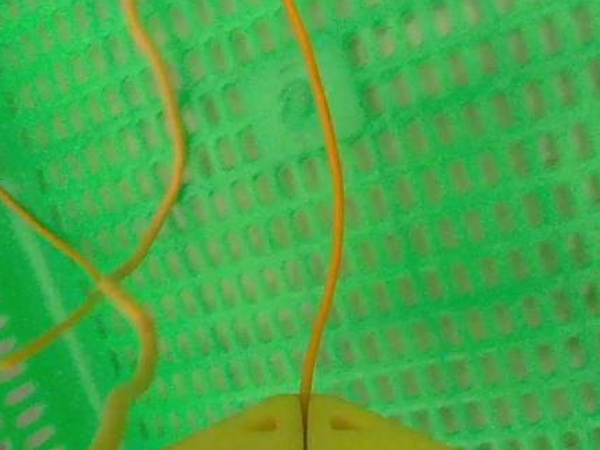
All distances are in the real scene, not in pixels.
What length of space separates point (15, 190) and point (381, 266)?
0.107m

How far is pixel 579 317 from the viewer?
125mm

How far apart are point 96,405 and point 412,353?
0.098 meters

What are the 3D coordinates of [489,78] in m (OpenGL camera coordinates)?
(0.041, 0.032, -0.119)

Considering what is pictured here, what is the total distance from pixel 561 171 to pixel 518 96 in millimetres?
19

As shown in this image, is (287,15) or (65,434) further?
(65,434)

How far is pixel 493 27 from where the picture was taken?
0.381 ft

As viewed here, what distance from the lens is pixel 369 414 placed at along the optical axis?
0.083m

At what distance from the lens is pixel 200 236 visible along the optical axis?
0.147 meters

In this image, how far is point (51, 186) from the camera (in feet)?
0.510

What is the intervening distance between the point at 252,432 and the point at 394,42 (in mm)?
88

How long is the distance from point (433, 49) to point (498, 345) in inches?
2.82

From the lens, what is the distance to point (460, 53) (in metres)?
0.119

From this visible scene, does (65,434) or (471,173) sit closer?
(471,173)

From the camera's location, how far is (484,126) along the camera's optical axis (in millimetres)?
121

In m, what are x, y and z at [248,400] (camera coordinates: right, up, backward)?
(-0.015, -0.050, -0.155)

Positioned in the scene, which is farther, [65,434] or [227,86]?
[65,434]

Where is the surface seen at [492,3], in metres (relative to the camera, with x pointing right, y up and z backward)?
(0.041, 0.047, -0.115)

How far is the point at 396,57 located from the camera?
123mm

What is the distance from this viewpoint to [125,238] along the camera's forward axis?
153 mm

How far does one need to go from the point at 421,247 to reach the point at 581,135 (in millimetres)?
42
